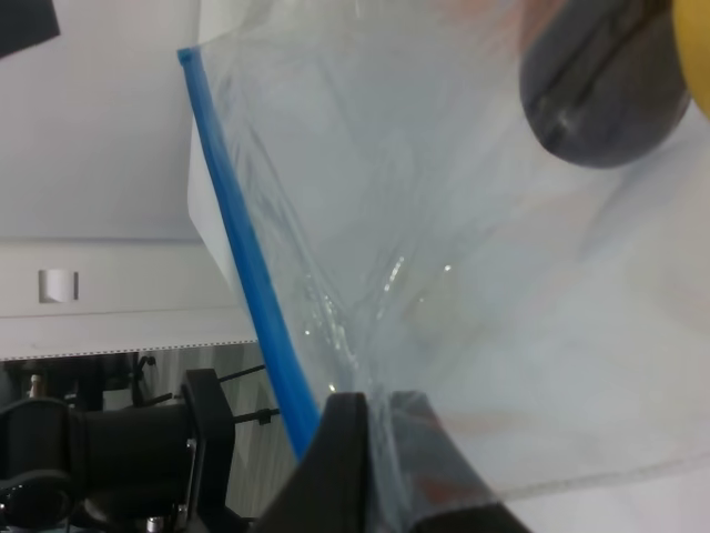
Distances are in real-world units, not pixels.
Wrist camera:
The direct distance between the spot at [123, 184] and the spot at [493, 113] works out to 71 cm.
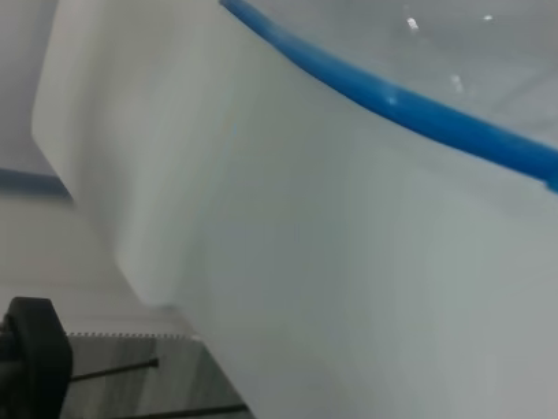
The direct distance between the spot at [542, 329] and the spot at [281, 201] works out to 20 cm.
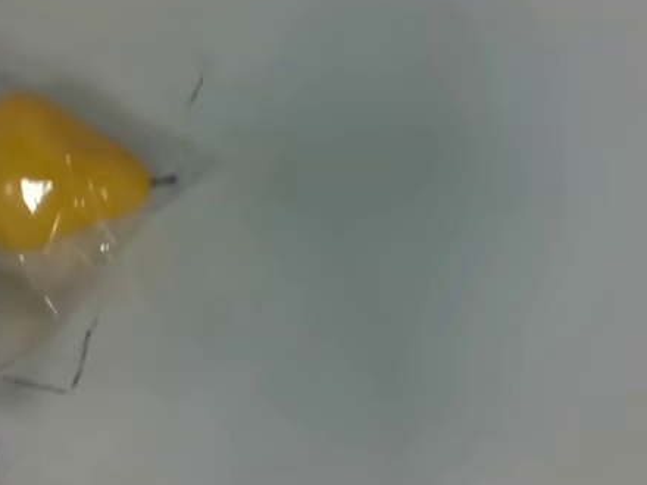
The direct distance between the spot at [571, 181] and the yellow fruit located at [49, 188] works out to 29 cm.
